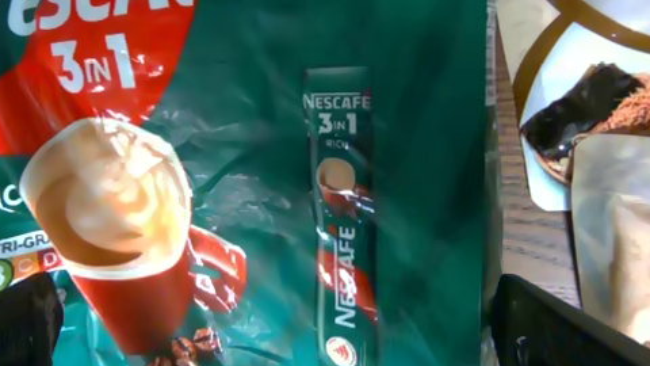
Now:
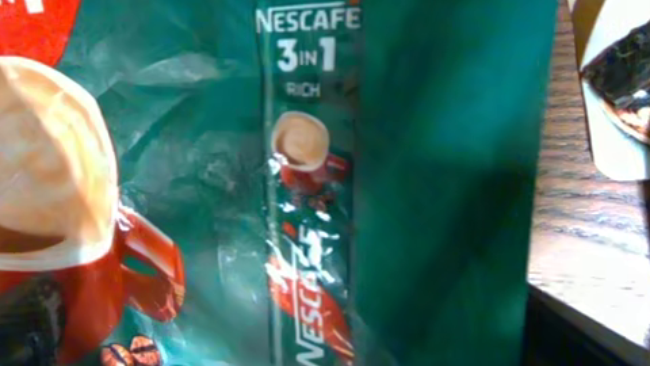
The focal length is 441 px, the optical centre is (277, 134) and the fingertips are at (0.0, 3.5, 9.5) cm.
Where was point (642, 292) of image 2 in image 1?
[568, 295]
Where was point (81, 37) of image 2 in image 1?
[166, 106]
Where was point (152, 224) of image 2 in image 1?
[219, 236]
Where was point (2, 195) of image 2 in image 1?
[95, 222]
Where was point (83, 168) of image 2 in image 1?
[159, 200]
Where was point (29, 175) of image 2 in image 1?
[115, 206]
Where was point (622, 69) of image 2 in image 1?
[547, 129]
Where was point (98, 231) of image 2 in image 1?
[169, 247]
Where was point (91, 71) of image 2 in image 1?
[172, 129]
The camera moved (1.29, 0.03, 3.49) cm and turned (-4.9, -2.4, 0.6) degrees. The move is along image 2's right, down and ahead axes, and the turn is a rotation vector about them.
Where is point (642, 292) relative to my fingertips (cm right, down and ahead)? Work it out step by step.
In image 1: (568, 295)
Lens distortion: small
Corrected for the turn = (568, 295) rotated by (4.9, 2.4, -0.6) degrees = (588, 254)
Shift in x = 588 − 642 = -54 px
Pixels from centre = 588 − 277 = 311 px
Depth = (focal length × move right − pixels from centre × move ahead) / shift = (441 × 1.29 − 311 × 3.49) / (-54) = (568.89 − 1085.39) / (-54) = -516.5 / (-54) = 9.6 cm
Right of the camera = (x − centre x) × depth / focal length = (642 − 277) × 9.6 / 441 = 7.9 cm
Down from the camera = (y − centre y) × depth / focal length = (292 − 134) × 9.6 / 441 = 3.4 cm
Offset = (right, down, depth) − fingertips = (7.9, 3.4, 9.6) − (0.0, 3.5, 9.5) = (7.9, -0.1, 0.1) cm
Between the fingers? no
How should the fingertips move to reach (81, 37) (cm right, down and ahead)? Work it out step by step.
In image 1: (166, 106)
Lens distortion: small
Corrected for the turn = (166, 106) rotated by (4.9, 2.4, -0.6) degrees = (184, 69)
Shift in x = 184 − 81 = 103 px
Pixels from centre = 184 − 277 = -93 px
Depth = (focal length × move right − pixels from centre × move ahead) / shift = (441 × 1.29 − (-93) × 3.49) / 103 = (568.89 − (-324.57)) / 103 = 893.46 / 103 = 8.7 cm
Right of the camera = (x − centre x) × depth / focal length = (81 − 277) × 8.7 / 441 = -3.9 cm
Down from the camera = (y − centre y) × depth / focal length = (37 − 134) × 8.7 / 441 = -1.9 cm
Offset = (right, down, depth) − fingertips = (-3.9, -1.9, 8.7) − (0.0, 3.5, 9.5) = (-3.9, -5.4, -0.8) cm
Between the fingers? no
